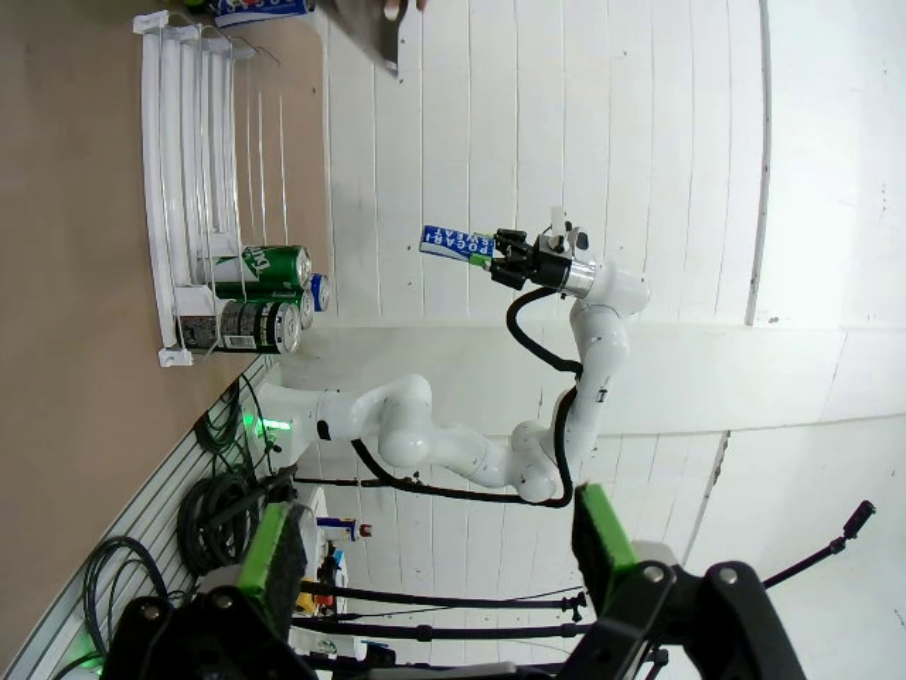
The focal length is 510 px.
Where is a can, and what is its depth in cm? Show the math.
Location: (269, 265)
Edges: (261, 245), (261, 284)
Span in pixels = 284 - 245 = 39 px
Physical span ~ 4.5 cm
Depth = focal length * physical span / span in pixels = 510 * 4.5 / 39 = 58.8 cm
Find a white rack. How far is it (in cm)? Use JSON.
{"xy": [205, 116], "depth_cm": 54.6}
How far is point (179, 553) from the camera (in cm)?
73.8
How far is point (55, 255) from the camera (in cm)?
32.7
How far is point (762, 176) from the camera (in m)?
2.00
